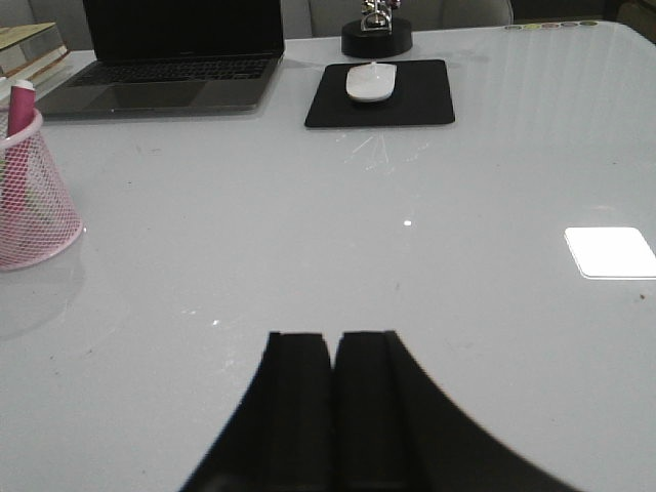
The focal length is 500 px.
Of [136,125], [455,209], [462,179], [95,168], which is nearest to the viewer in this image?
[455,209]

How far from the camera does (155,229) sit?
1.391 feet

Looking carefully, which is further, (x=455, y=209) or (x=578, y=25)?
(x=578, y=25)

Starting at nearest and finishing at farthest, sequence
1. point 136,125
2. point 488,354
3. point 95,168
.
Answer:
1. point 488,354
2. point 95,168
3. point 136,125

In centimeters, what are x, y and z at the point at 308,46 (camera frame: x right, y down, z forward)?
(-2.7, -29.7, 80.2)

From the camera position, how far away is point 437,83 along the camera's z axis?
2.071 ft

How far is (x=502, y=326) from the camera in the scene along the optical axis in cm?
31.0

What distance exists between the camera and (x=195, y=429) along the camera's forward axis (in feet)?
0.885

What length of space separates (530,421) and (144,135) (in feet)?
1.605

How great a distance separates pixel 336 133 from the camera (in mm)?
542

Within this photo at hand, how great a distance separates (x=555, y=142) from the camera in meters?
0.490

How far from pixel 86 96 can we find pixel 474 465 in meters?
0.716

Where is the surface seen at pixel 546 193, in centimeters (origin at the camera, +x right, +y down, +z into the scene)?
(18.4, -3.4, 42.1)

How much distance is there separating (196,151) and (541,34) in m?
0.553

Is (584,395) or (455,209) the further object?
(455,209)

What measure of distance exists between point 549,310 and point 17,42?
0.746 m

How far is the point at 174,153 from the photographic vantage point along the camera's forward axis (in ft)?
1.760

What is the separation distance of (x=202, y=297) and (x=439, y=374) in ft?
0.548

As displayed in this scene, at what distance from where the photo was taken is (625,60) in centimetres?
64.7

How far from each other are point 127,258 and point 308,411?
344mm

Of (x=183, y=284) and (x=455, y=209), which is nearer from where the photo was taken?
(x=183, y=284)

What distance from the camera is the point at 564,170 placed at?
0.447m

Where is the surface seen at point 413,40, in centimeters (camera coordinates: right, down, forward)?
(13.7, -30.0, 78.5)
